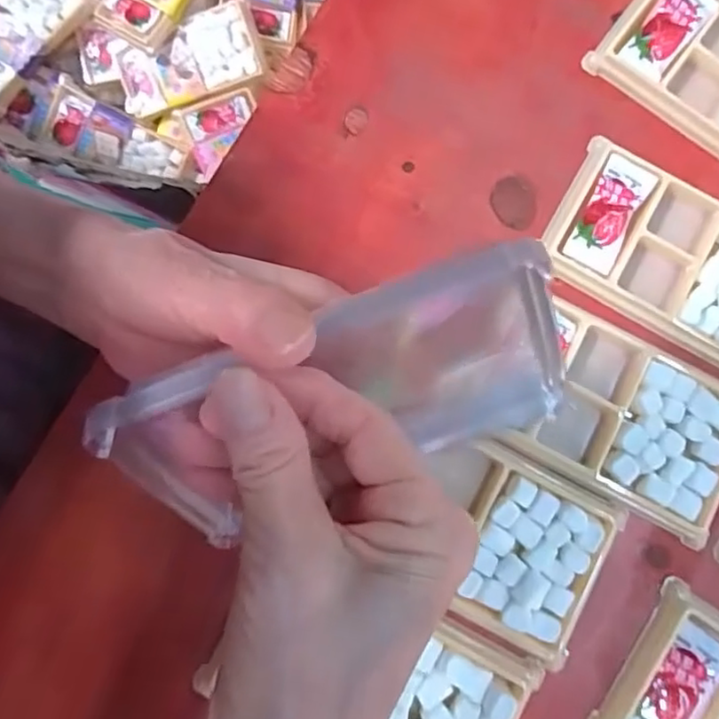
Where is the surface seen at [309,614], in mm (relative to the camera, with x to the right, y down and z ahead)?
(-11, 59, 157)

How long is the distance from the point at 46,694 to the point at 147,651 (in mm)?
46

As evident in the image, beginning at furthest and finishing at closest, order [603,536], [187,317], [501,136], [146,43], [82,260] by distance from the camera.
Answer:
[146,43] > [501,136] > [603,536] > [82,260] > [187,317]

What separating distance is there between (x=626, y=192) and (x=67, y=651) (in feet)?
1.114

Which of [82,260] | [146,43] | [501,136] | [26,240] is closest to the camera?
[82,260]

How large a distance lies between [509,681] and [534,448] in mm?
102

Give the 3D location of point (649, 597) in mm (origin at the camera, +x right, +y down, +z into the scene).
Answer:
(138, 111, 300)

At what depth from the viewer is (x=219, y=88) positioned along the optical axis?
572 millimetres

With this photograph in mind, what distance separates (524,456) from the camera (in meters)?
0.300

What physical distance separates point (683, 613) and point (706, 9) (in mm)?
303

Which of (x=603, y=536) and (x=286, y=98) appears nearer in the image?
(x=603, y=536)

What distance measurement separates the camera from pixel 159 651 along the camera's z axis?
310 mm

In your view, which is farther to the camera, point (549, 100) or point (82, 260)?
point (549, 100)

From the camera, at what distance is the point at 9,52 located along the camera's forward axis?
578 millimetres

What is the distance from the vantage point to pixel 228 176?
32.8 centimetres

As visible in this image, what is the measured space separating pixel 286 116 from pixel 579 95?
0.518ft

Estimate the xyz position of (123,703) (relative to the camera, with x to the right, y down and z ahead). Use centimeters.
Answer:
(-10.2, 14.9, 30.7)

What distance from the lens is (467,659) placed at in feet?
0.960

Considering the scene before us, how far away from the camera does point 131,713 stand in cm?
30.7

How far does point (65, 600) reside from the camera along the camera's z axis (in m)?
0.313

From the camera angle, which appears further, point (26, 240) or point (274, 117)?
point (274, 117)

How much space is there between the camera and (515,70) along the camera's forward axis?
0.324 metres

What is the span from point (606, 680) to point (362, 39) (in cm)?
34.3
